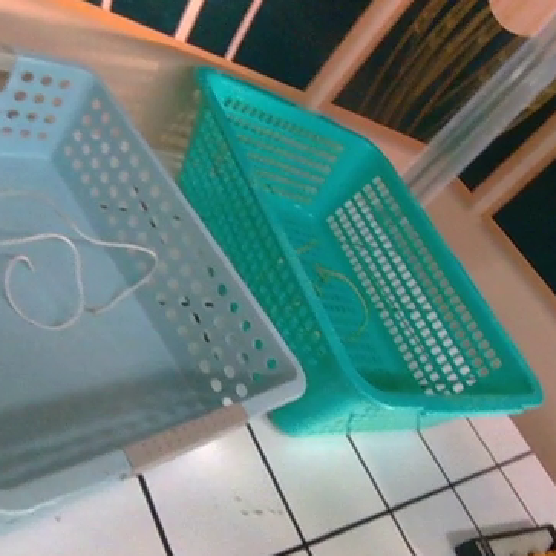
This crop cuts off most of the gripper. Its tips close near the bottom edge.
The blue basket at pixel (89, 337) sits 12.7 inches from the gripper's fingertips.
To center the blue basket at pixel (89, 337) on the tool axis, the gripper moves 4.7 inches left and 4.7 inches down.
